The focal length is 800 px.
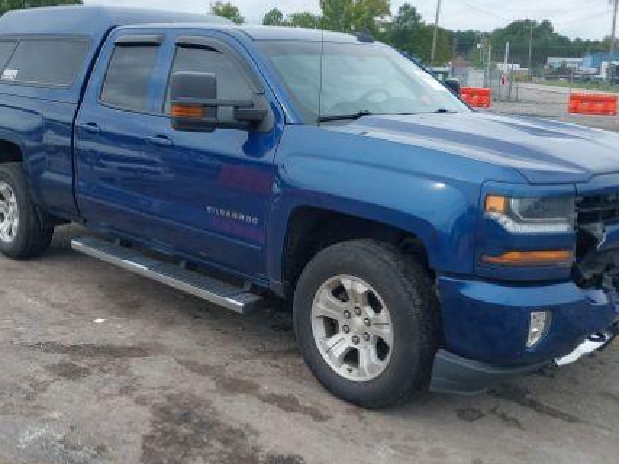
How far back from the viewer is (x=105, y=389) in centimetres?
422

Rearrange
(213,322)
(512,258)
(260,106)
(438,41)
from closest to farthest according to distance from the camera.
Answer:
1. (512,258)
2. (260,106)
3. (213,322)
4. (438,41)

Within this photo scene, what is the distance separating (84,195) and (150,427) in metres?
2.27

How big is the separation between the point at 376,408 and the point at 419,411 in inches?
10.2

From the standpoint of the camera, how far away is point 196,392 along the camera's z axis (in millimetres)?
4228

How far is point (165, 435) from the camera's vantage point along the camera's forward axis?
3746 millimetres

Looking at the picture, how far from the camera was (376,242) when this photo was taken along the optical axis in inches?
156

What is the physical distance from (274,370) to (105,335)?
46.8 inches

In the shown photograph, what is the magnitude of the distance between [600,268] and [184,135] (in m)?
2.42

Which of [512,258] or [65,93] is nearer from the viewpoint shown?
[512,258]

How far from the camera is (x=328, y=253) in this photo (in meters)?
4.04

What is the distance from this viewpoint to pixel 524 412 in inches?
164

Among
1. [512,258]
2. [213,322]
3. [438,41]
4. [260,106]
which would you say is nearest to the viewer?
[512,258]

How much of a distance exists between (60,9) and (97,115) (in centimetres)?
148

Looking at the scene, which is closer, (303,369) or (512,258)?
(512,258)

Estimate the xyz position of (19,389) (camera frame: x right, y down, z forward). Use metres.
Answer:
(-1.53, 0.83, 4.18)

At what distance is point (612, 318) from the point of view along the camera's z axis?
3835 mm

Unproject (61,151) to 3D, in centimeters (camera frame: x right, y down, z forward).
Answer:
(-180, -58, 569)

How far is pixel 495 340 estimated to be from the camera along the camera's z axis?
3556mm

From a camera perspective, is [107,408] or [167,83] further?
[167,83]

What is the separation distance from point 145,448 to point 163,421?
0.27 m

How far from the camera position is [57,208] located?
5980 millimetres

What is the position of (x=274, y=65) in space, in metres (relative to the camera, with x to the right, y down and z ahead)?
(-0.20, -0.96, 4.54)
